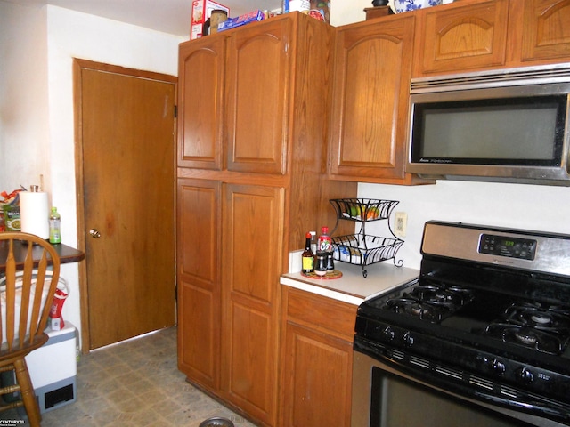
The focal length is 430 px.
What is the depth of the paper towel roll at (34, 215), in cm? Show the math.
Edges: (43, 191), (43, 239)
Physical size ≈ 28.5 cm
Apparent size = 239 - 191 = 48 px
Distance from the camera = focal length × physical size / apparent size = 430 × 28.5 / 48 = 255.3 cm
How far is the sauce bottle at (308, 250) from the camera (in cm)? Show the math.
Edges: (307, 232), (307, 273)
Physical size ≈ 19.7 cm
Apparent size = 273 - 232 = 41 px
Distance from the camera = focal length × physical size / apparent size = 430 × 19.7 / 41 = 206.6 cm
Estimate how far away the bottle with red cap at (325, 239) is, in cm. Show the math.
Edges: (326, 226), (324, 252)
Physical size ≈ 12.2 cm
Apparent size = √((326 - 324)² + (252 - 226)²) = 26 px
Distance from the camera = focal length × physical size / apparent size = 430 × 12.2 / 26 = 201.8 cm
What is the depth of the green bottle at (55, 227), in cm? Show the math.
Edges: (55, 206), (54, 244)
Physical size ≈ 23.3 cm
Apparent size = √((55 - 54)² + (244 - 206)²) = 38 px
Distance from the camera = focal length × physical size / apparent size = 430 × 23.3 / 38 = 263.7 cm
